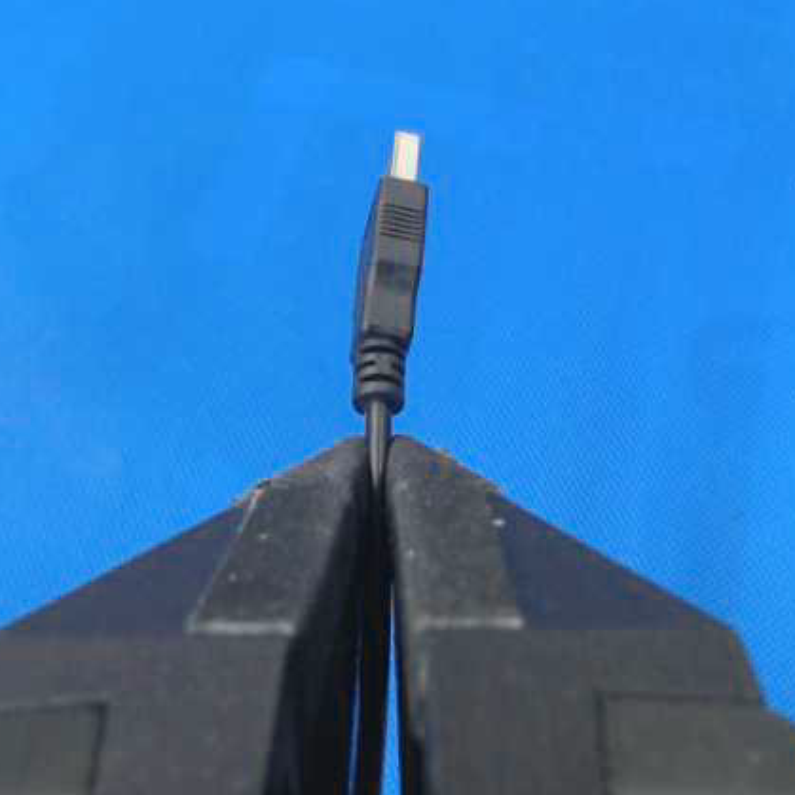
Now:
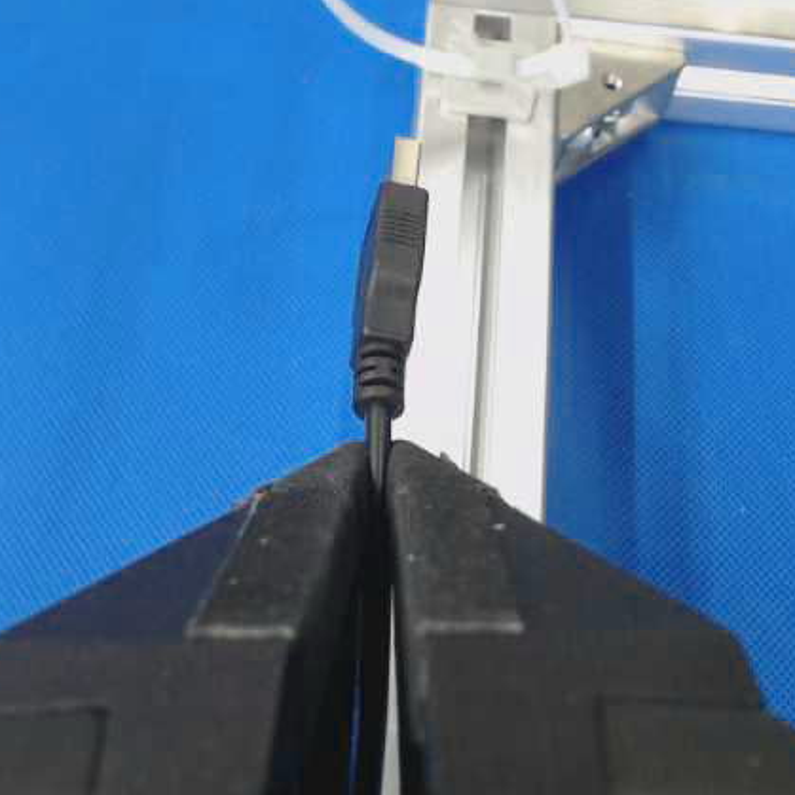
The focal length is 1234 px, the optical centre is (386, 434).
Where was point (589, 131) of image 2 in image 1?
out of view
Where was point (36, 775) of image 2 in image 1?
on the gripper
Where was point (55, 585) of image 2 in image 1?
hidden
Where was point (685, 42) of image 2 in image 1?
out of view
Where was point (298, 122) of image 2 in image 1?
[788, 229]
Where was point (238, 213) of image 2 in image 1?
[730, 311]
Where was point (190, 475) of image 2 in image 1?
[686, 561]
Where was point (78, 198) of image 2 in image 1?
[577, 276]
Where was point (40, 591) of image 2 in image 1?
hidden
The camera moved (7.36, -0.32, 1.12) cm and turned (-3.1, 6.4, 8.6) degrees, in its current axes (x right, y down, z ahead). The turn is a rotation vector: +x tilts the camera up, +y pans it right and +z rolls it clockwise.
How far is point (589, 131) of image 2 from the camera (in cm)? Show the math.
Same point in image 1: out of view, so can't triangulate
Depth by eye ≈ 26.7 cm
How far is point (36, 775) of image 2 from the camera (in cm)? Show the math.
Same point in image 1: it moves with the camera, so can't triangulate
Depth by eye ≈ 6.8 cm
